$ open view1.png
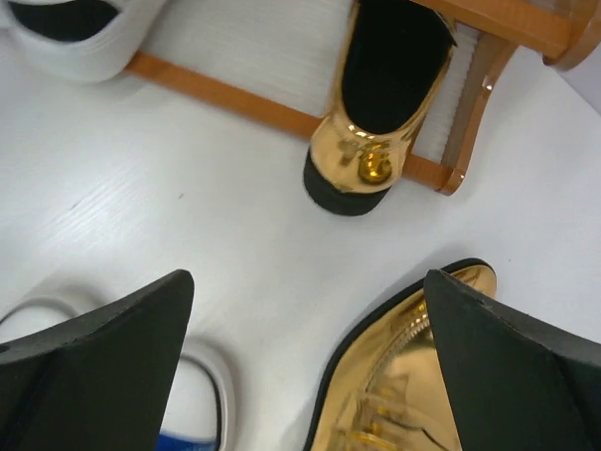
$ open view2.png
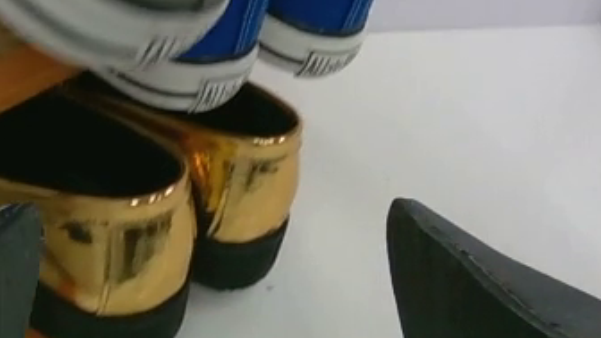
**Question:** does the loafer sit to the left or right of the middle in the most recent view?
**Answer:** left

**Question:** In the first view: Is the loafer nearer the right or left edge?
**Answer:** right

